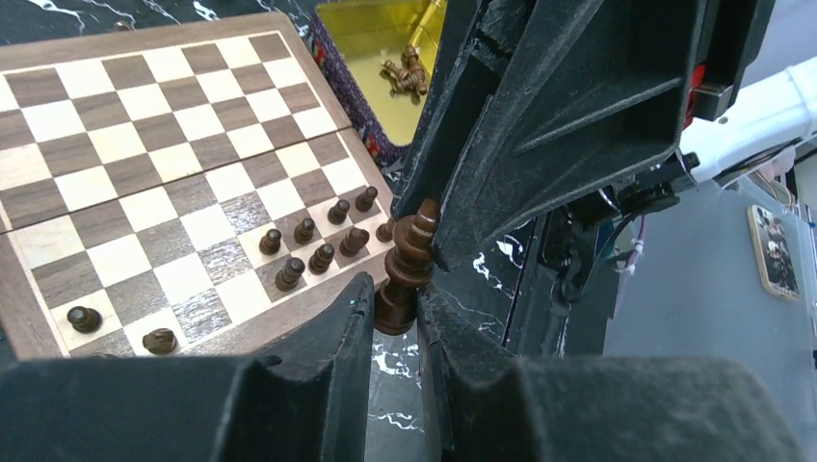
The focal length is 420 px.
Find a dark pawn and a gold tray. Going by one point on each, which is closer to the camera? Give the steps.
Dark pawn: at (83, 317), depth ≈ 24.5 cm
Gold tray: at (373, 28), depth ≈ 47.9 cm
Depths: 24.5 < 47.9
Closer to the camera: dark pawn
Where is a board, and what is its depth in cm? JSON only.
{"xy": [179, 143], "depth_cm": 32.9}
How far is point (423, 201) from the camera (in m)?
0.125
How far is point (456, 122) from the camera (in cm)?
11.9
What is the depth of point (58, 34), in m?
0.347
